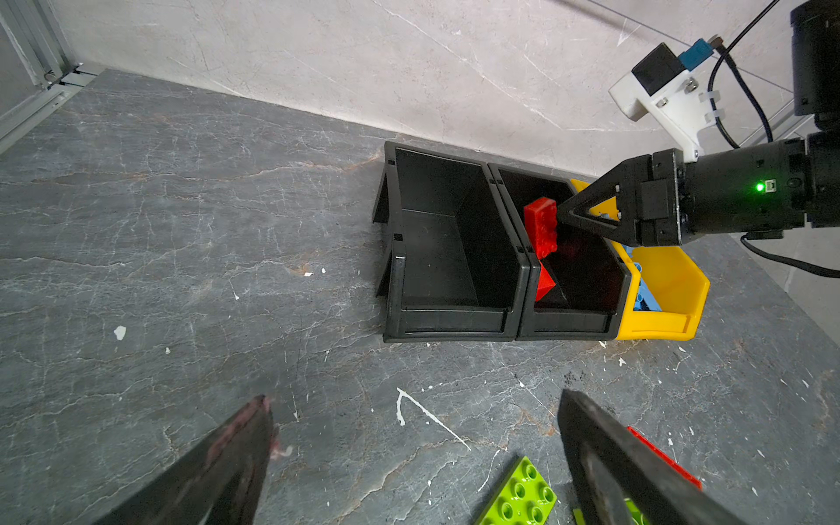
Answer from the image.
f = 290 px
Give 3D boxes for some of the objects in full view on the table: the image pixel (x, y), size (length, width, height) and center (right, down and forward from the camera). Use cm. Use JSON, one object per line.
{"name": "black plastic bin", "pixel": [456, 266], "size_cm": [17.5, 12.5, 8.0], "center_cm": [1.7, -1.7, 29.0]}

